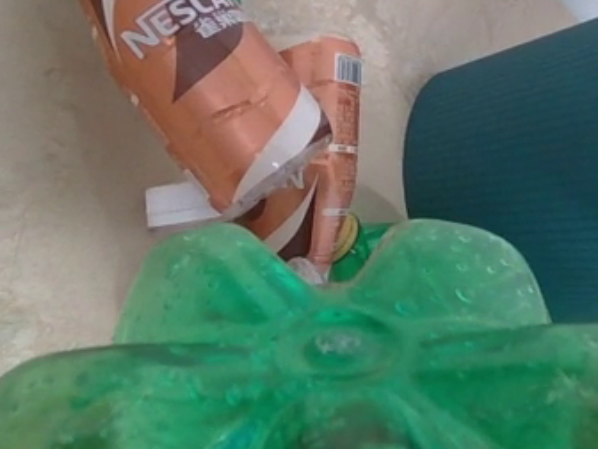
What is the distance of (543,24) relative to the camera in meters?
0.701

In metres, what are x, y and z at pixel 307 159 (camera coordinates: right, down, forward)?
(0.003, -0.025, 0.264)

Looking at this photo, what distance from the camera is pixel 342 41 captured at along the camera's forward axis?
1.084 ft

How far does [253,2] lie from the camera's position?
38.2 cm

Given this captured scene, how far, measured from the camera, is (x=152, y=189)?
0.299 m

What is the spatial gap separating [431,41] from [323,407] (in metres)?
0.491

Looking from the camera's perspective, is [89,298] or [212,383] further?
[89,298]

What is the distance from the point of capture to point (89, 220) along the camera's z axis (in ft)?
0.978

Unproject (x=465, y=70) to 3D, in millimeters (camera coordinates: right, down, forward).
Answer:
(121, -111, 490)

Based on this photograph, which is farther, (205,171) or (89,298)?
(89,298)

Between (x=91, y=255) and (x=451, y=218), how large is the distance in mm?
241

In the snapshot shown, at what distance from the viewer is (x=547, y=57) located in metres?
0.427

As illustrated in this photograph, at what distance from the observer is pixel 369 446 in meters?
0.067

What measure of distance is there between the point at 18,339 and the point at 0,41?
11.6 centimetres

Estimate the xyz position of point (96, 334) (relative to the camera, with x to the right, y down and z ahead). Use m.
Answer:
(-0.083, 0.045, 0.297)

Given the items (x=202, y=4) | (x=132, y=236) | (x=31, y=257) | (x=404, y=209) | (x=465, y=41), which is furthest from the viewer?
(x=465, y=41)

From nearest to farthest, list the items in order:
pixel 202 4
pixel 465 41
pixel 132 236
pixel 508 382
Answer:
pixel 508 382 < pixel 202 4 < pixel 132 236 < pixel 465 41

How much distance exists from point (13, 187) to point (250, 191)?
0.095 m

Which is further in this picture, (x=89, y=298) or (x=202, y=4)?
(x=89, y=298)

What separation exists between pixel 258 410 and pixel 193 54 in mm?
196

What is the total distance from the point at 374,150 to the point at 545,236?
0.121 m

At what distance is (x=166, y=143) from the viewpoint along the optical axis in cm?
26.5

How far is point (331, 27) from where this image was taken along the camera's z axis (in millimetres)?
432
